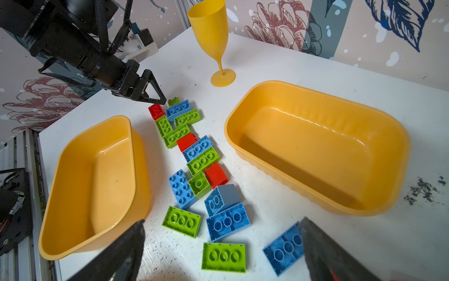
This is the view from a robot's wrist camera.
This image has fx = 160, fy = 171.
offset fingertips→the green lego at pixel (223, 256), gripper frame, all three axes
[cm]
0.2 cm right, 16.3 cm down, 7.2 cm forward

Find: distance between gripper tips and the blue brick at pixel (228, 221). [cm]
17.2 cm

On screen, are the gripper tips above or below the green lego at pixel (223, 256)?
above

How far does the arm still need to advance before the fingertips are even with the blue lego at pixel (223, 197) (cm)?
12.1 cm

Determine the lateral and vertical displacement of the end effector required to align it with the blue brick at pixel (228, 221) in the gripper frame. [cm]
0.9 cm right, 13.6 cm down

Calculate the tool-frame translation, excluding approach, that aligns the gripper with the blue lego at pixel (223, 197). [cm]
0.2 cm right, 10.3 cm down

